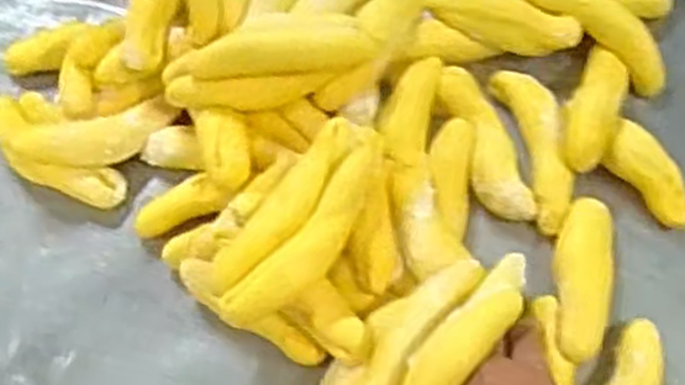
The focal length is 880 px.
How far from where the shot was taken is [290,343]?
1.942ft

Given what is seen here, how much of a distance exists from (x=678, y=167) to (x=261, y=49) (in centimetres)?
32.2

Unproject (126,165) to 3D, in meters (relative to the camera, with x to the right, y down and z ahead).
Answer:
(-0.163, -0.020, 0.684)

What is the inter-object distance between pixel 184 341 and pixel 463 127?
0.253m

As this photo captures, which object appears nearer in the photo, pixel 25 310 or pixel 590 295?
pixel 590 295

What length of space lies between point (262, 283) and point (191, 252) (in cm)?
9.0

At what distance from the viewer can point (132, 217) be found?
0.677m

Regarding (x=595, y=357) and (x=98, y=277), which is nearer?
(x=595, y=357)

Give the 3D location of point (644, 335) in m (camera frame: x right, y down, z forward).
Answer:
(0.207, 0.097, 0.587)

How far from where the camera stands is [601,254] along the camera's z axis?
611mm

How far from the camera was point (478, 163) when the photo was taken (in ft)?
2.130

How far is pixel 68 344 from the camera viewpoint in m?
0.642

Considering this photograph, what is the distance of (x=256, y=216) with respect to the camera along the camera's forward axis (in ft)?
1.931

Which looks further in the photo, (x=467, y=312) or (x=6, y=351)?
(x=6, y=351)

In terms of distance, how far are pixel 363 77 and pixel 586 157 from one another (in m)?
0.178

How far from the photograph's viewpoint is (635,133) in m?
0.646

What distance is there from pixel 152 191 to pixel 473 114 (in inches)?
9.90

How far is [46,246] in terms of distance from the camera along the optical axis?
68.0 cm

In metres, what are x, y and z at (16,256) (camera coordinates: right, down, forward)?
(-0.243, 0.048, 0.680)

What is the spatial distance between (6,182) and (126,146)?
0.107 metres

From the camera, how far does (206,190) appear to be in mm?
661
